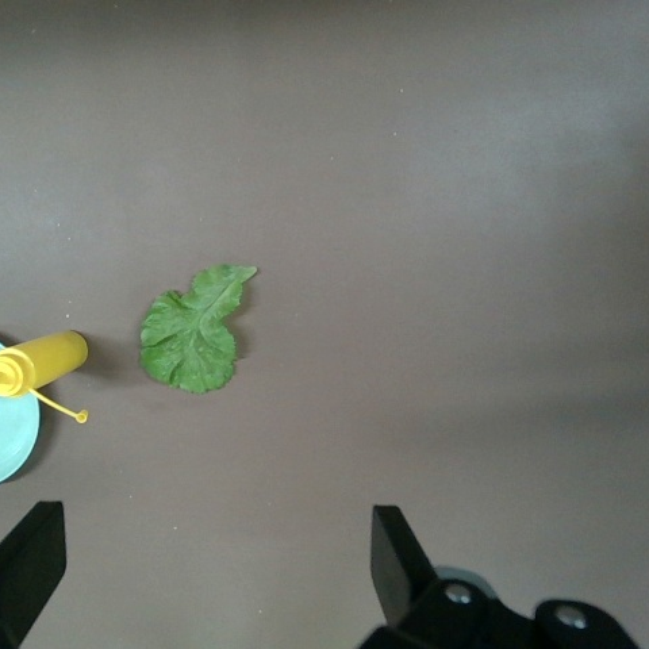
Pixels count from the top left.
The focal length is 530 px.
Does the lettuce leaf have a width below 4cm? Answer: no
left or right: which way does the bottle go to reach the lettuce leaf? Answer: right
